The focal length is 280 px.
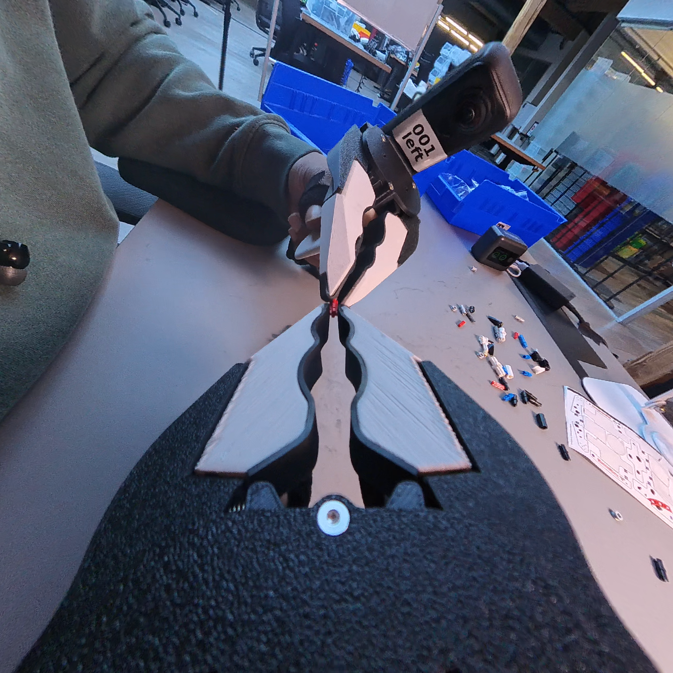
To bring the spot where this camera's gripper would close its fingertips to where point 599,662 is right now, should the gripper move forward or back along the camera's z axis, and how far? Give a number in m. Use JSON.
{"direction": "back", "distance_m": 0.115}

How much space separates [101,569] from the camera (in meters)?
0.048

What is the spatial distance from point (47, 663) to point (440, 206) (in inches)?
28.91

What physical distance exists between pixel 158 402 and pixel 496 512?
17.8 cm

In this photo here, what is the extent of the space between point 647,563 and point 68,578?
0.412 metres

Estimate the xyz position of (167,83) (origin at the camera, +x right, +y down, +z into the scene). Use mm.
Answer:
(-139, -208, 232)

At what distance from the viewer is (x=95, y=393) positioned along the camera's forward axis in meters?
0.159

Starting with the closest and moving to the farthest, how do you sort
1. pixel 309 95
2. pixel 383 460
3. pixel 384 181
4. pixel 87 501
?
pixel 383 460 < pixel 87 501 < pixel 384 181 < pixel 309 95

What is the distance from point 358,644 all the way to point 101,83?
1.157 ft

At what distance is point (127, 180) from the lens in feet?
0.920

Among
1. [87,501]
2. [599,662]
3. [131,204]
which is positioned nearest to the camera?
[599,662]

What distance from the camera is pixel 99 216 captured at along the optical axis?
0.196 meters

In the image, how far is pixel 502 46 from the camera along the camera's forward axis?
0.161 metres

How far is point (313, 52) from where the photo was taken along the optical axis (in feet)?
8.134

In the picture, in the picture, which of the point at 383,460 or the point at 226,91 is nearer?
the point at 383,460

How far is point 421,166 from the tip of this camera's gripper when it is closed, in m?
0.162

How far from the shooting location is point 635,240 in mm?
3662

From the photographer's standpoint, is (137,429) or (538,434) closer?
(137,429)

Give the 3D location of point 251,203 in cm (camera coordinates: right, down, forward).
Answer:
(-9.3, -14.7, 31.2)

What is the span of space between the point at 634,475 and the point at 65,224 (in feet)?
1.818

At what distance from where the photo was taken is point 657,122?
339.1 cm

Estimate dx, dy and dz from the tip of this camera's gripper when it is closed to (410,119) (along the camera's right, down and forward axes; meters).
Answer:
(0.054, -0.144, 0.053)

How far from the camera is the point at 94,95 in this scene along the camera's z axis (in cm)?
22.2

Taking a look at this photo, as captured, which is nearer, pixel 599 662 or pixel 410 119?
pixel 599 662

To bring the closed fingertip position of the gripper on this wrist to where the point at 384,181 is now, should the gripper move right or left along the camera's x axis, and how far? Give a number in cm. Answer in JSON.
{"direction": "right", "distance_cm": 3.4}

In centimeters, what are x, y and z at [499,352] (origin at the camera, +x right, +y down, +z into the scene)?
(21.2, 2.0, 36.8)

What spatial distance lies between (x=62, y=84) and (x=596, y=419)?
57.5cm
